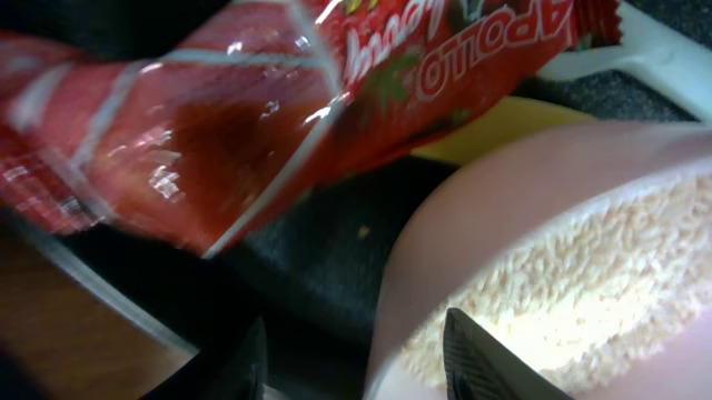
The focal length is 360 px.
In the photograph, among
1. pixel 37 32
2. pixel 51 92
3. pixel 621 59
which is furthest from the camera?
pixel 621 59

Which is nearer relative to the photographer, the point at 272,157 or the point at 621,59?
the point at 272,157

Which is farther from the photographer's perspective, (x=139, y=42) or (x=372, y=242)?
(x=372, y=242)

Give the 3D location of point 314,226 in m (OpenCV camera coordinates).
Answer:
(-0.014, 0.008, 0.107)

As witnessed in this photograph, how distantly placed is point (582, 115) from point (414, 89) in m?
0.064

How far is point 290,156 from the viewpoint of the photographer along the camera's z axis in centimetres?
6.6

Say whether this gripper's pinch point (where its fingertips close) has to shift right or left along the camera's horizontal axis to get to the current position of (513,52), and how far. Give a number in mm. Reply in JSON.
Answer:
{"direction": "right", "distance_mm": 32}

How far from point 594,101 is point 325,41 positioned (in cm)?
8.6

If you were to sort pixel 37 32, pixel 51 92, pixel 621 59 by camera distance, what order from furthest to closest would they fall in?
pixel 621 59, pixel 37 32, pixel 51 92

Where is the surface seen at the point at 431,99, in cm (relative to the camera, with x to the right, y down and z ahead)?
(1.4, -2.0, 7.0)

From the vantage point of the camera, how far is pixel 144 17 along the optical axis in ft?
0.264

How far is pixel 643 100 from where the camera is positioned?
10.6 centimetres

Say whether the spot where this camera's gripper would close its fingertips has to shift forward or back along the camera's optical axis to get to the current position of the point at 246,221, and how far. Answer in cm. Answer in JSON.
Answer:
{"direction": "back", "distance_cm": 2.6}

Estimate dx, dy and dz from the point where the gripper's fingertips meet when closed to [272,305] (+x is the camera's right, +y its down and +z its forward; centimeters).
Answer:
(-2.7, 0.0, 1.9)

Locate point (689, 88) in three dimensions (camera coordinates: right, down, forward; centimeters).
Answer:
(9.7, -3.3, 10.5)

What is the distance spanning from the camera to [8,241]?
0.317 feet

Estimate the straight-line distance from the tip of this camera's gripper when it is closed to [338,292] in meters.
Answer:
0.025

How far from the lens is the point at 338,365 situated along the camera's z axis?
4.83 inches

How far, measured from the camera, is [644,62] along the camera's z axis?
0.101 metres

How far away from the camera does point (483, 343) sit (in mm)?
67

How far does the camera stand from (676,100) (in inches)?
4.19

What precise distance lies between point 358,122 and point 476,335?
0.154ft

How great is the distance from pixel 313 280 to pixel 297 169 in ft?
0.188

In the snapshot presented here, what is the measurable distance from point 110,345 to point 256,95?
10.5 cm

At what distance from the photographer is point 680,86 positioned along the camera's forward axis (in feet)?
0.344

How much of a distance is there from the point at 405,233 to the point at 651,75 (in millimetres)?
84

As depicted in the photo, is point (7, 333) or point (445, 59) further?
point (7, 333)
